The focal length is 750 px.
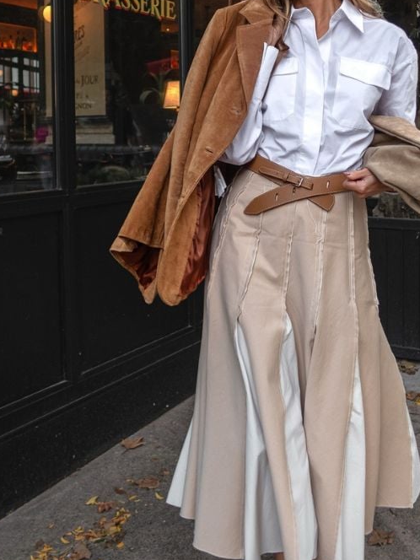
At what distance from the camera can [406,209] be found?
5.46 meters

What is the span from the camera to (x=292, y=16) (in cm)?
214

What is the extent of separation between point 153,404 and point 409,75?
2.57 metres

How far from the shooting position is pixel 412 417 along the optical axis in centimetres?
409

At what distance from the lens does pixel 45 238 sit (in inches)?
135

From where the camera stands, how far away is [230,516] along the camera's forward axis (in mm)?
2125

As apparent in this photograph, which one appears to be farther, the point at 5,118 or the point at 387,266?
the point at 387,266

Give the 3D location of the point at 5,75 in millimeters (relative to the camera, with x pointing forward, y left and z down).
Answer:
(3418, 935, -936)

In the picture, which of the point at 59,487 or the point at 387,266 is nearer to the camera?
the point at 59,487

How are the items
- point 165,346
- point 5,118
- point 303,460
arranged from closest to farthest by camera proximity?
point 303,460, point 5,118, point 165,346

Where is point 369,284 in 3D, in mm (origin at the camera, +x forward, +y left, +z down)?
(2218, -477, 14)

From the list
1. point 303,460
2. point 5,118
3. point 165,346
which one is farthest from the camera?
point 165,346

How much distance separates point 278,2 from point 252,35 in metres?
0.20

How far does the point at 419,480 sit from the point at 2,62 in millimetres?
2537

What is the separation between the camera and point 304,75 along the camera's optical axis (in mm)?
2080

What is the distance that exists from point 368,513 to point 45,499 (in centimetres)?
165

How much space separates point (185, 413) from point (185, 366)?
301 millimetres

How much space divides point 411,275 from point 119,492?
2494 mm

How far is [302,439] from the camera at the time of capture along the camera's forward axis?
206cm

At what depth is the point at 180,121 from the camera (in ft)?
6.87

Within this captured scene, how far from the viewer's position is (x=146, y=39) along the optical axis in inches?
169

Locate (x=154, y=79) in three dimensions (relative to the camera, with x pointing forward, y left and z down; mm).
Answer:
(4365, 325, -1178)
